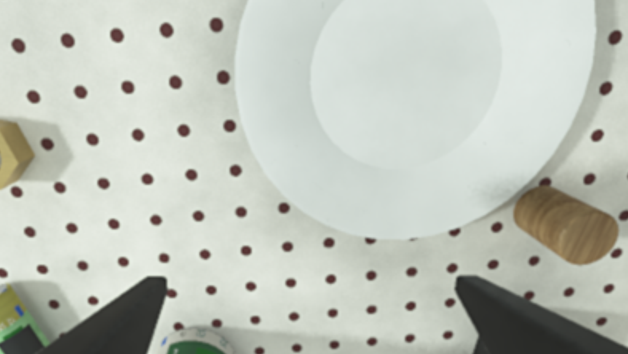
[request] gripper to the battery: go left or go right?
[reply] left
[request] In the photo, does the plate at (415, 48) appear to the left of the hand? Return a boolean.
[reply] false
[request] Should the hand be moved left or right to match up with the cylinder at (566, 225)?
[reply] right
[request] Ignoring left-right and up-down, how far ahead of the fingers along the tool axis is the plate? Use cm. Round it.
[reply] roughly 11 cm
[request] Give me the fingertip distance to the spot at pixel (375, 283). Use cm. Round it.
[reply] roughly 15 cm
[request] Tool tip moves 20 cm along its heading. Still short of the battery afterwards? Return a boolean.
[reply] false
